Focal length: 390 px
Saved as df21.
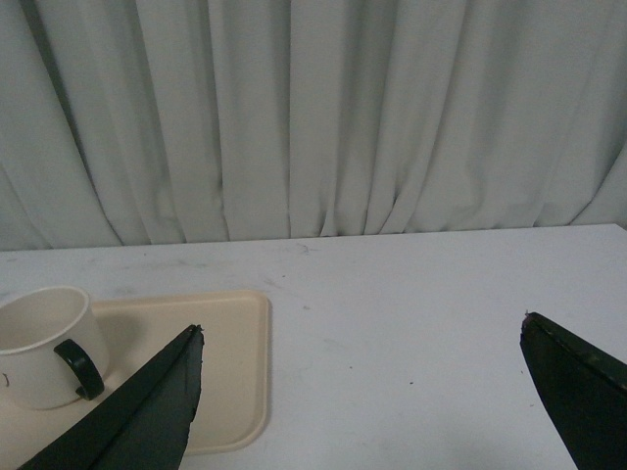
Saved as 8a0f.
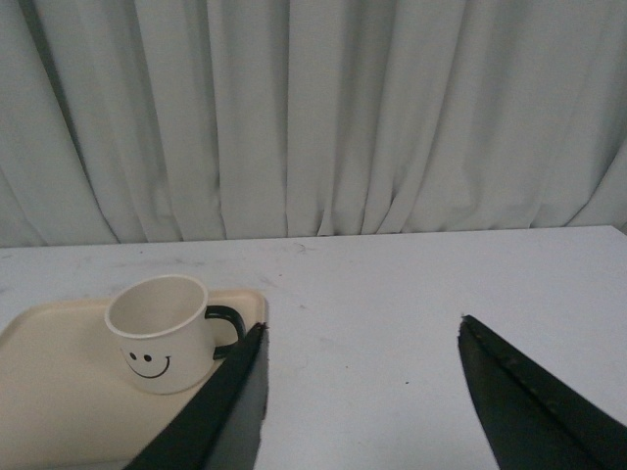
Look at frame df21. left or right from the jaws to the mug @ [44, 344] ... Left.
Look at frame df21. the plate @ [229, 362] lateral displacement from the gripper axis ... 101 millimeters to the left.
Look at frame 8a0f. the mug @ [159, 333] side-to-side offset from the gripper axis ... 141 millimeters to the left.
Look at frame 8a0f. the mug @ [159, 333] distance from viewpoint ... 331 millimeters.
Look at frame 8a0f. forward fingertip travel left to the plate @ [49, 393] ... 183 millimeters.
